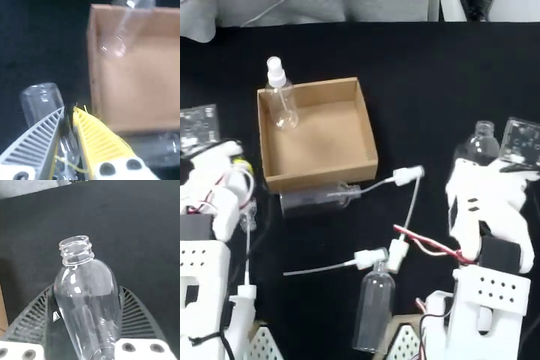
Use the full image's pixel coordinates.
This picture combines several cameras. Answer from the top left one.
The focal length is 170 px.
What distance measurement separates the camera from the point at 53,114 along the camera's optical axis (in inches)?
4.79

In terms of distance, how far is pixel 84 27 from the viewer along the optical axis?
0.928 ft

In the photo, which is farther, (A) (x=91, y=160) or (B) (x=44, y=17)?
(B) (x=44, y=17)

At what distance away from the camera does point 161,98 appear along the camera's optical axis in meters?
0.248

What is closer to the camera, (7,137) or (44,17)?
(7,137)

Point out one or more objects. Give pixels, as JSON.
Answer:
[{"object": "clear bottle", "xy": [39, 98]}]

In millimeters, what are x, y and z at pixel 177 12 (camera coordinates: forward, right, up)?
(241, 121, 107)

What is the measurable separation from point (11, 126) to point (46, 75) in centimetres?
8.2

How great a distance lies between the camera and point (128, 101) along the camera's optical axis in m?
0.241

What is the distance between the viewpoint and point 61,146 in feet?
0.585

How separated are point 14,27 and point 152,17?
0.212 metres

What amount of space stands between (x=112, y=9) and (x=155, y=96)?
133mm

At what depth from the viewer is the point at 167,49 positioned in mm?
281

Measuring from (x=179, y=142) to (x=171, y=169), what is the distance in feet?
0.118

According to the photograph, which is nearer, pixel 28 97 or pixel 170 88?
pixel 28 97

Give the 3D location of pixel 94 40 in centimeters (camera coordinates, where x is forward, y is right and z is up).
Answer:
(21.5, 0.6, 6.3)

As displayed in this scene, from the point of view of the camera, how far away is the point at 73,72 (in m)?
0.251

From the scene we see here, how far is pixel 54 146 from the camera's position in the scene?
104mm
